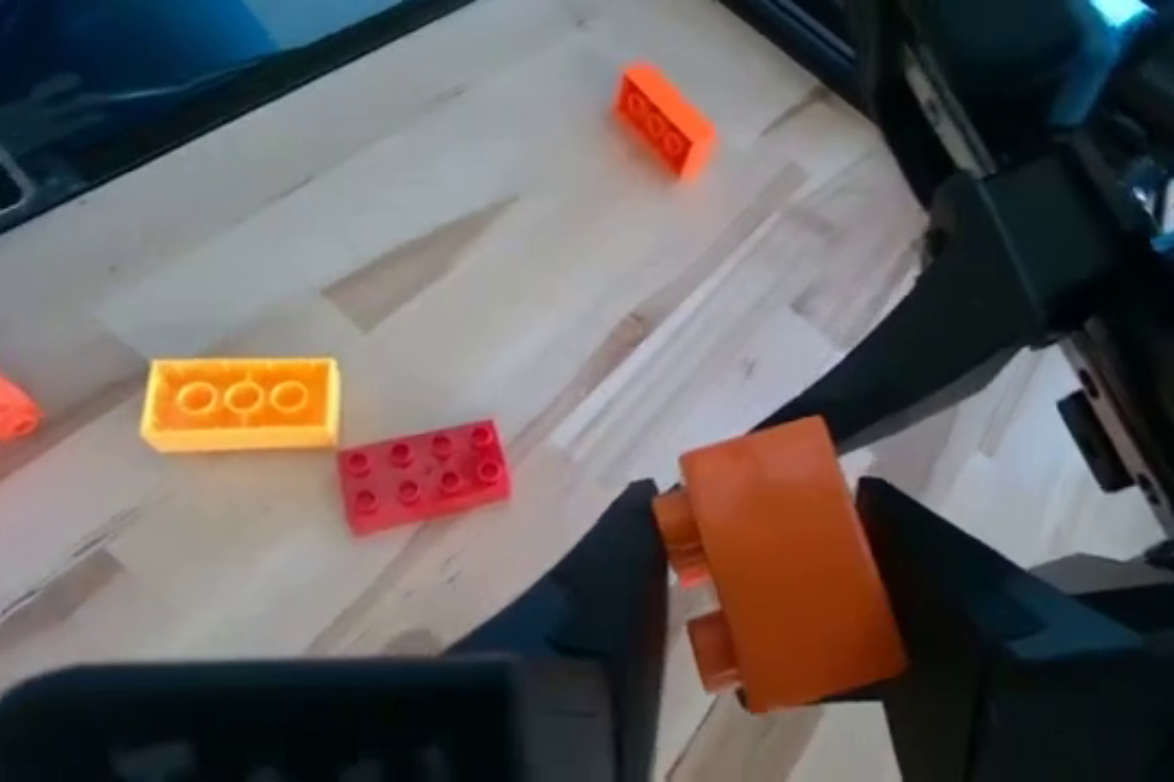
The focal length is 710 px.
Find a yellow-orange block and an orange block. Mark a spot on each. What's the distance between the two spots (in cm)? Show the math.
Yellow-orange block: pixel (225, 402), depth ≈ 27.6 cm
Orange block: pixel (668, 122), depth ≈ 40.0 cm
Offset across the image ≈ 23.2 cm
Depth offset = 40.0 − 27.6 = 12.4 cm
Straight-line distance = √(offset across the image² + depth offset²) = √(23.2² + 12.4²) = 26.3 cm
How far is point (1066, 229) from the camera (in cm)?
11.4
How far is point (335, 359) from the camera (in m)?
0.312
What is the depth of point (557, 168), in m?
0.393
